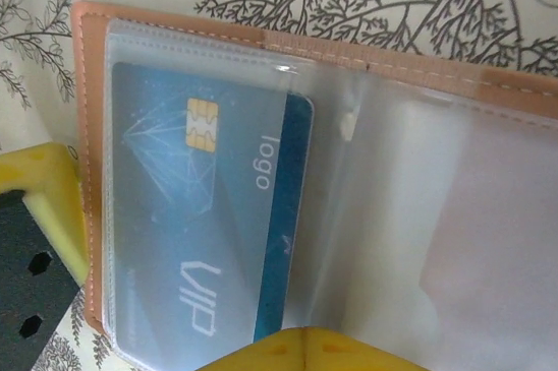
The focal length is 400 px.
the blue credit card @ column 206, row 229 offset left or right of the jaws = 2.4 centimeters left
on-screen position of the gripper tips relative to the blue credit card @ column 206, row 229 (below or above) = below
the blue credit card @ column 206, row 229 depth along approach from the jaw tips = 1.4 centimeters
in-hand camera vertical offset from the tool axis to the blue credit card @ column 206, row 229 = 2.4 centimeters up
